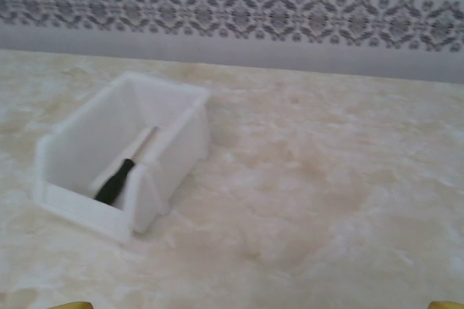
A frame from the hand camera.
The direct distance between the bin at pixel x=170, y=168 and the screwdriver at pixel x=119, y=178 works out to 2.9 inches.
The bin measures 5.2 inches across.
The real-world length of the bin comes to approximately 7.3 inches.
